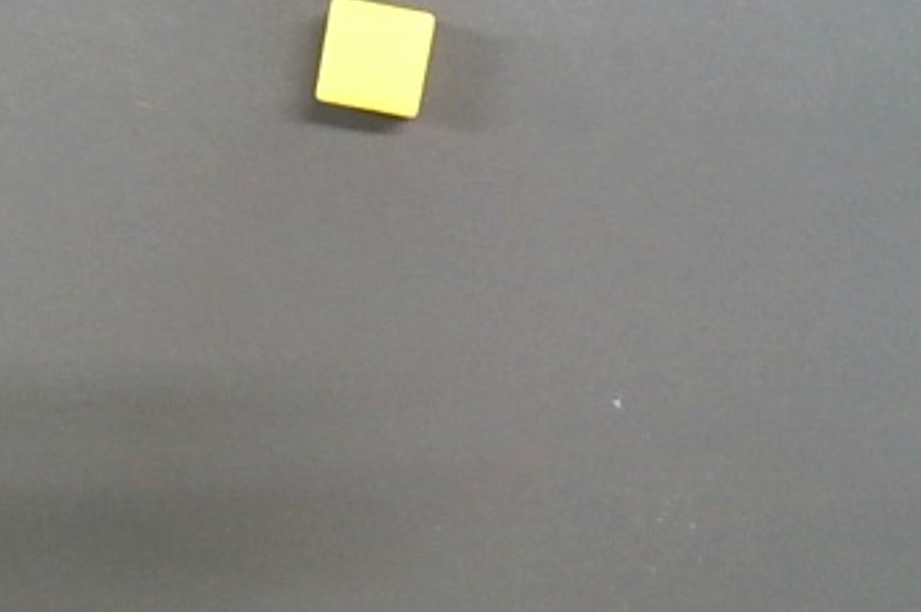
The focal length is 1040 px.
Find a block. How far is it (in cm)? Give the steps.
Location: (377, 46)
Edges: (365, 111), (385, 3)
Size in pixels = √((385 − 365)² + (111 − 3)²) = 110 px
Actual size ≈ 5.2 cm
Distance = focal length × actual size / size in pixels = 1040 × 5.2 / 110 = 49.2 cm
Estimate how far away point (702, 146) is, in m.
0.547
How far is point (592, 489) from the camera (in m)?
0.592
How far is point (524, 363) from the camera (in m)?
0.579
